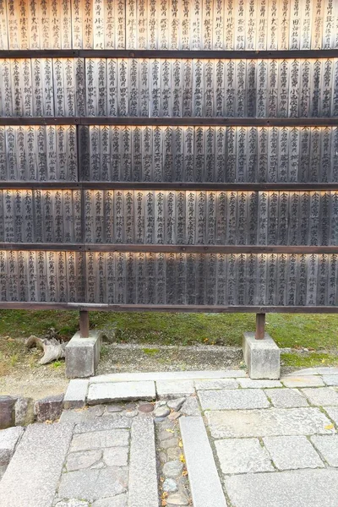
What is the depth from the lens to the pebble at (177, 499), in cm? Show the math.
Opposite edges: (166, 500), (189, 500)
Actual span across the view ≈ 20.5 cm
Apparent span = 189 − 166 = 23 px
Focal length ≈ 380 px
Depth = focal length × actual span ÷ apparent span = 380 × 20.5 ÷ 23 = 338.7 cm
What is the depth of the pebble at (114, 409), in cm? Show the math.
Opposite edges: (106, 409), (122, 408)
Actual span across the view ≈ 20.0 cm
Apparent span = √((122 − 106)² + (409 − 408)²) = 16 px
Depth = focal length × actual span ÷ apparent span = 380 × 20.0 ÷ 16 = 475.0 cm
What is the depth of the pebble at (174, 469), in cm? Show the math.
Opposite edges: (162, 468), (182, 468)
Actual span across the view ≈ 20.5 cm
Apparent span = 182 − 162 = 20 px
Depth = focal length × actual span ÷ apparent span = 380 × 20.5 ÷ 20 = 389.5 cm
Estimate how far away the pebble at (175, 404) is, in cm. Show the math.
Opposite edges: (166, 404), (185, 401)
Actual span across the view ≈ 23.5 cm
Apparent span = √((185 − 166)² + (404 − 401)²) = 19 px
Depth = focal length × actual span ÷ apparent span = 380 × 23.5 ÷ 19 = 470.0 cm
